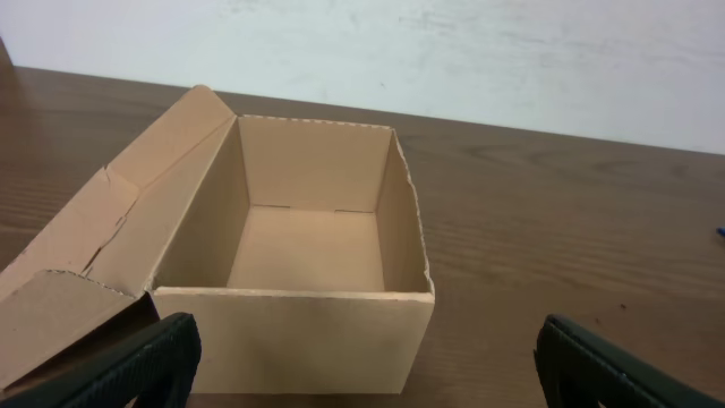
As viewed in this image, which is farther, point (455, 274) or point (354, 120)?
point (354, 120)

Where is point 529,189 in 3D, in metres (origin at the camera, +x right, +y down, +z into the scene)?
(0.212, -0.019, 0.473)

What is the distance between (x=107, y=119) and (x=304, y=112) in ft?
0.858

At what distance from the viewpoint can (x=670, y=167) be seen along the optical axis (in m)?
0.584

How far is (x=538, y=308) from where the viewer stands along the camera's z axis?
31.6 centimetres

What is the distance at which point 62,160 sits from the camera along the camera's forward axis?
39.6 cm

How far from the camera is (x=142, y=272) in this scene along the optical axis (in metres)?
0.180

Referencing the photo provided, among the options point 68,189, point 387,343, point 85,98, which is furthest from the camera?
point 85,98

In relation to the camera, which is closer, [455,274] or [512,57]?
[455,274]

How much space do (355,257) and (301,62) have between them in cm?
35.9

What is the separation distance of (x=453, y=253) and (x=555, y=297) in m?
0.097

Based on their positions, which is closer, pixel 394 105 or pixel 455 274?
pixel 455 274

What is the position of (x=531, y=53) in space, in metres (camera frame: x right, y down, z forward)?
(0.250, -0.226, 0.548)

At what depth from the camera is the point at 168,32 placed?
53.7cm

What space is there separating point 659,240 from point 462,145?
0.267m

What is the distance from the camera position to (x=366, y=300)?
177mm

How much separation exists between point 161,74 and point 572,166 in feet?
2.125

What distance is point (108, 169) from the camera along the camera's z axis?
0.331 m

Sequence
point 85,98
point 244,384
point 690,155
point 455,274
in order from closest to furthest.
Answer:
point 244,384 → point 455,274 → point 85,98 → point 690,155

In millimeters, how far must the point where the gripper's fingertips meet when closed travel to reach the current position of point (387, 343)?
115

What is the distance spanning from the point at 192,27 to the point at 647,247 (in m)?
0.659

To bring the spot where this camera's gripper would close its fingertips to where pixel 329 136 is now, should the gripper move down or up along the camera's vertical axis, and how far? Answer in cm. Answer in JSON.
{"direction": "up", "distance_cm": 9.4}

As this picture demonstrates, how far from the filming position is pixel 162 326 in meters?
0.081

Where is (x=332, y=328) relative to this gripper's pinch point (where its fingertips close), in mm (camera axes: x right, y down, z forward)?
(-16, 30, 94)

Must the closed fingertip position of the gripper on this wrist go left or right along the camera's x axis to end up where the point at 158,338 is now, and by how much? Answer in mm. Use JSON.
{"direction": "left", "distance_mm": 43}

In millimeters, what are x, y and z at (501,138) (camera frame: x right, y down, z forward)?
(218, -105, 588)

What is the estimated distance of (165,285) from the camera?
0.182 m
